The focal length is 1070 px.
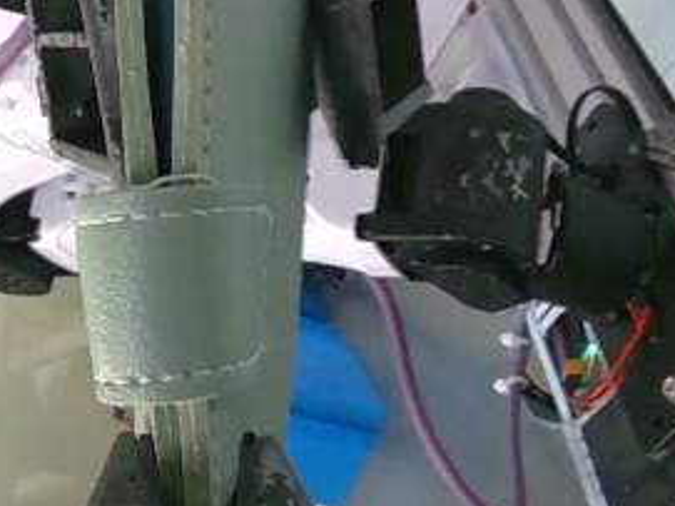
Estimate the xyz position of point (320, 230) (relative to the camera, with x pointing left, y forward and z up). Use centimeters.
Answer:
(1.0, 50.6, 1.0)

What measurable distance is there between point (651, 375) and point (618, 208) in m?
0.081

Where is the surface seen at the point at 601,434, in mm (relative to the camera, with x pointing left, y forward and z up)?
(-132, 556, -93)

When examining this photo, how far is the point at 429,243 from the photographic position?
0.483 m

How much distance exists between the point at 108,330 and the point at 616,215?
1.476 ft

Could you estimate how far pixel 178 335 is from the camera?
11.0cm

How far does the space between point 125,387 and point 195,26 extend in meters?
0.040

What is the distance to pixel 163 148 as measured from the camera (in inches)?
4.62

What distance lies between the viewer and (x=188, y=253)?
4.35 inches

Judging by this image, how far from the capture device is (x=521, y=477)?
23.74 inches

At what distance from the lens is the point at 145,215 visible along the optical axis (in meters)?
0.110

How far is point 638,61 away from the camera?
24.84 inches

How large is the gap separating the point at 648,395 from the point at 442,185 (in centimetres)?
14.5

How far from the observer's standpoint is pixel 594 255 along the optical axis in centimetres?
52.5

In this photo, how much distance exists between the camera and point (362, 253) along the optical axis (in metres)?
0.508

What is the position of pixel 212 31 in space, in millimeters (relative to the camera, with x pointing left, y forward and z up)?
(14, 119, 24)

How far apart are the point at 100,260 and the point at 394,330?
66.1 cm
